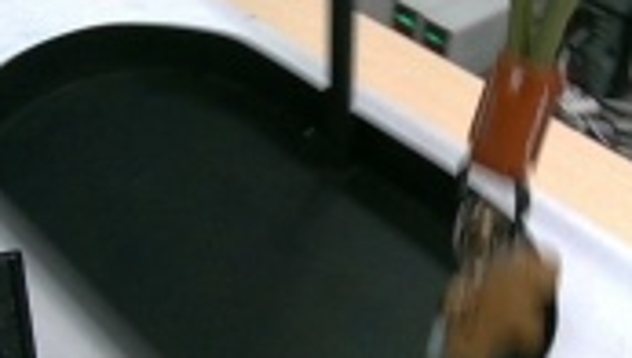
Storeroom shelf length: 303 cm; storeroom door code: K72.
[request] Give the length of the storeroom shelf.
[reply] The storeroom shelf is 303 cm long.
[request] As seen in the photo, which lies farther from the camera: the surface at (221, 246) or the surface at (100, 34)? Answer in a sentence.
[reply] In terms of distance to the camera, between the surface at (221, 246) and the surface at (100, 34) the larger belongs to the surface at (100, 34).
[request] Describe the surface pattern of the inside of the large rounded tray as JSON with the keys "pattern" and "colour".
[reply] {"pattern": "plain", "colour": "black"}
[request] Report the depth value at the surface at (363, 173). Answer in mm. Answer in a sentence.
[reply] In this image, the depth of the surface at (363, 173) is roughly 381 mm.
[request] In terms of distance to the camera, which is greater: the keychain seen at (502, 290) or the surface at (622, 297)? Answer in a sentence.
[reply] When the keychain seen at (502, 290) and the surface at (622, 297) are compared by camera distance, the farther is the surface at (622, 297).
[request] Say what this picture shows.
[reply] A black tray with rounded ends sits on a white surface, with a blurry item with green cords, an orange band and a brown end hanging at the right, and a grey box with green lights in the background.
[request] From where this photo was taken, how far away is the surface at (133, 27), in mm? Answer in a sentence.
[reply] The photo places the surface at (133, 27) at a depth of 426 mm.
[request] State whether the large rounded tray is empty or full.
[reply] Mostly empty
